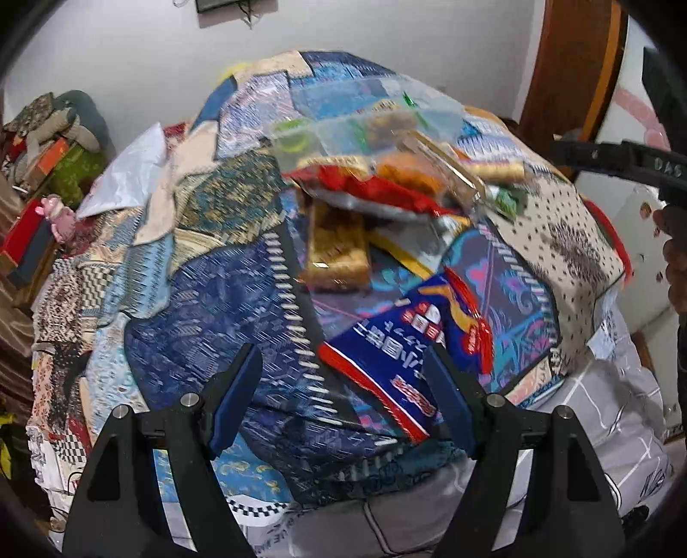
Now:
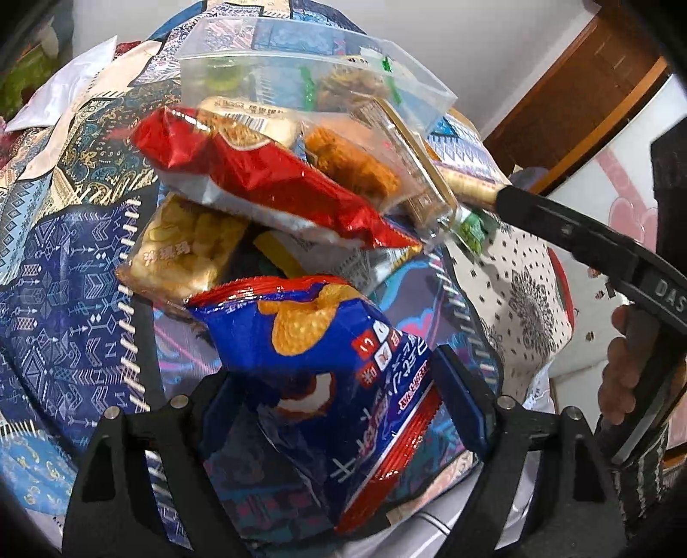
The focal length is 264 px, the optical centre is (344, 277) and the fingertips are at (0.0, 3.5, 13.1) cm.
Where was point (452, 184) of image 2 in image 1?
[480, 173]
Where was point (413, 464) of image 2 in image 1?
[497, 364]
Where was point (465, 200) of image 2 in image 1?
[494, 181]
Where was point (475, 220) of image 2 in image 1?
[503, 193]
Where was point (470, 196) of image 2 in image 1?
[495, 178]
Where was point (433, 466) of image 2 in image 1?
[515, 369]
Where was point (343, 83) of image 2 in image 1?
[383, 125]
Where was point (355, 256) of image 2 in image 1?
[427, 230]
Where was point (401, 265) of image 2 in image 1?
[459, 235]
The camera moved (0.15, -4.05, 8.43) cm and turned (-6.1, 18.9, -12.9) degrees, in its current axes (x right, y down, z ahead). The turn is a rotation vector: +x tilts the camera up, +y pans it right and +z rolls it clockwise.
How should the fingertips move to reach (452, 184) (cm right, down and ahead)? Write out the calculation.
In image 1: (480, 173)
Lens distortion: too large to triangulate
Estimated depth: about 18.9 cm
Right of the camera: about 8.6 cm
Down from the camera: about -7.4 cm
Offset = (right, down, depth) - fingertips = (8.6, -7.4, 18.9) - (0.0, 3.5, 13.1) = (8.6, -10.9, 5.8) cm
Between the fingers? no
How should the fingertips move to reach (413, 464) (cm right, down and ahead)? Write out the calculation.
In image 1: (497, 364)
Lens distortion: too large to triangulate
Estimated depth: about 11.6 cm
Right of the camera: about 3.8 cm
Down from the camera: about 10.4 cm
Offset = (right, down, depth) - fingertips = (3.8, 10.4, 11.6) - (0.0, 3.5, 13.1) = (3.8, 6.9, -1.5) cm
Between the fingers? no
